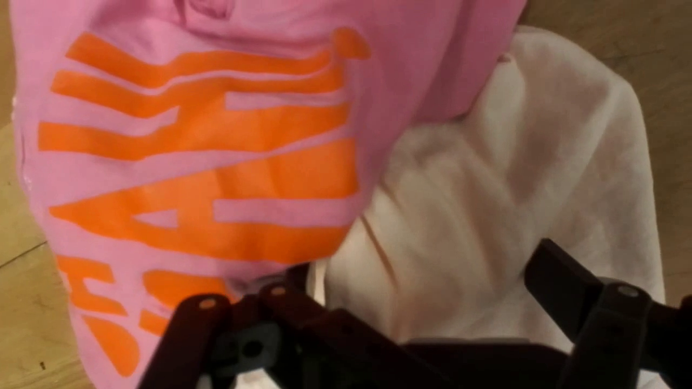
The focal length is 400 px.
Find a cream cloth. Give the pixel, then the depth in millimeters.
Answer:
(583, 135), 143 millimeters

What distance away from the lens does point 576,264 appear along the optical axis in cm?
13.3

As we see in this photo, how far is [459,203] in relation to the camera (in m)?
0.145

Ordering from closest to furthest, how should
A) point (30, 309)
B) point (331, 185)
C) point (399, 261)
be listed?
point (331, 185) < point (399, 261) < point (30, 309)

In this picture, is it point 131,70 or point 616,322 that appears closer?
point 616,322

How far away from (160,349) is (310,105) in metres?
0.074

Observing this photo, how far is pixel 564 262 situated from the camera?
0.445ft

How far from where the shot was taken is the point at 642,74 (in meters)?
0.147

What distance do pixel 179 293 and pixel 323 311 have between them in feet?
0.196

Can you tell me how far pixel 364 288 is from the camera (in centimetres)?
14.2

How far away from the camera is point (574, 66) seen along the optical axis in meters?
0.141

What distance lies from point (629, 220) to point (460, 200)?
6.6 cm

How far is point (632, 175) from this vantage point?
0.147m

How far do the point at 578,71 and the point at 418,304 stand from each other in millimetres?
100

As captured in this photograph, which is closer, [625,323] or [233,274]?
[625,323]

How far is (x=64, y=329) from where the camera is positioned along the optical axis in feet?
0.896

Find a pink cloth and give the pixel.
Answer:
(432, 65)

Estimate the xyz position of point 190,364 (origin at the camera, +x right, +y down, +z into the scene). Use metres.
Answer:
(-0.034, 0.036, 0.085)

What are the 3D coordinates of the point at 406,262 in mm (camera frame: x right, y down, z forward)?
(21, 23, 142)
